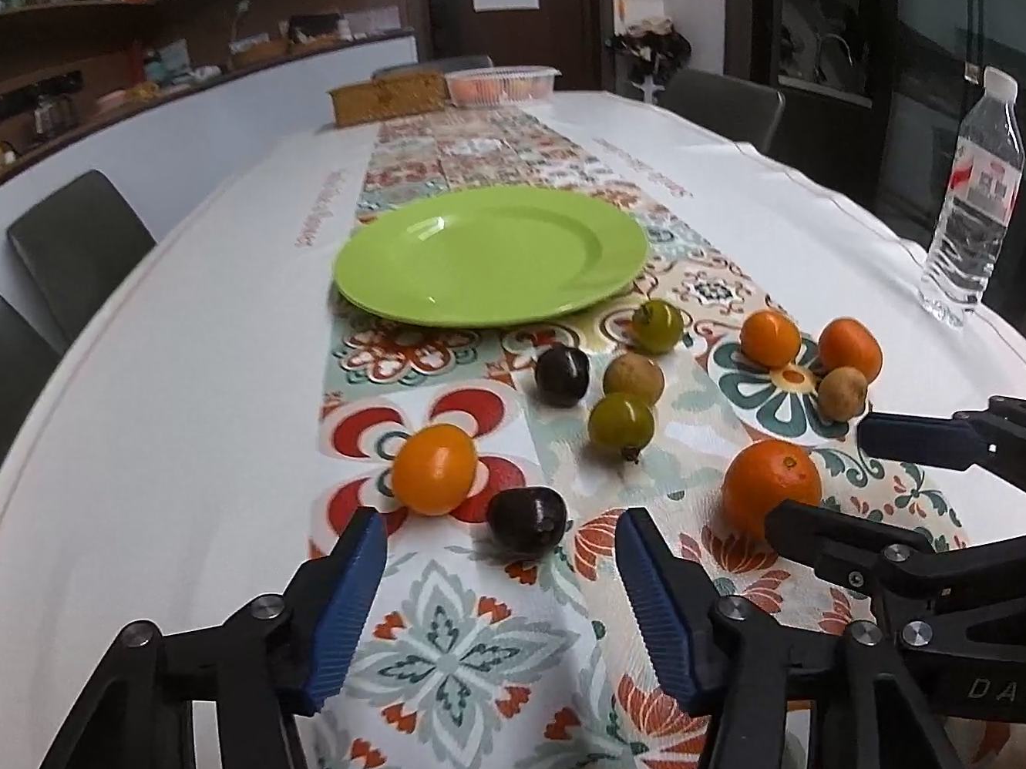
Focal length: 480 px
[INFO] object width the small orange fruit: 3.1 cm
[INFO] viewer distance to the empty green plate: 32.7 cm
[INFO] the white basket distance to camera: 87.9 cm
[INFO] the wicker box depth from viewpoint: 87.5 cm
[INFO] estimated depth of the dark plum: 15.6 cm
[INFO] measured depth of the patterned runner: 14.3 cm
